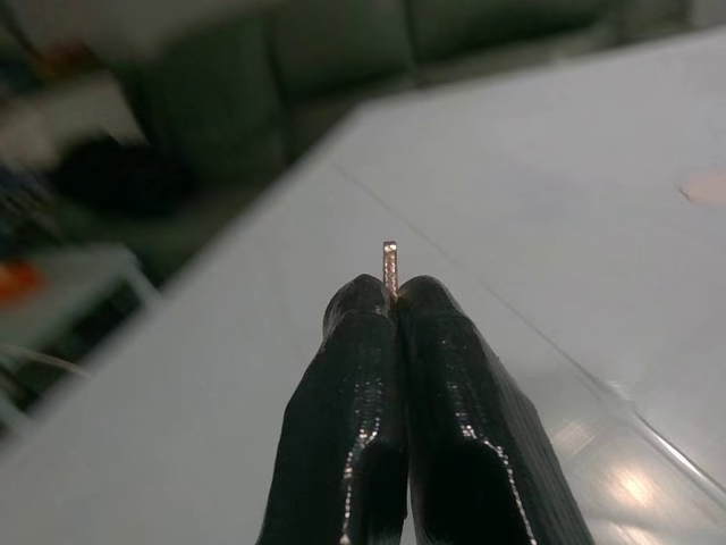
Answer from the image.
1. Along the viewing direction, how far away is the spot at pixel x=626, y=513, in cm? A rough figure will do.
14cm
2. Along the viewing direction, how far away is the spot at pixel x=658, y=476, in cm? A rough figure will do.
15cm
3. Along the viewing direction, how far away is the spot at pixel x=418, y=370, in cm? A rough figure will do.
7cm
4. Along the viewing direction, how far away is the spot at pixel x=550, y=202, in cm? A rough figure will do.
31cm
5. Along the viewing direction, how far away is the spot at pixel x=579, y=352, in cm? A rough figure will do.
20cm
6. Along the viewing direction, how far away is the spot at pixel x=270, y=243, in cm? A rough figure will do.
37cm
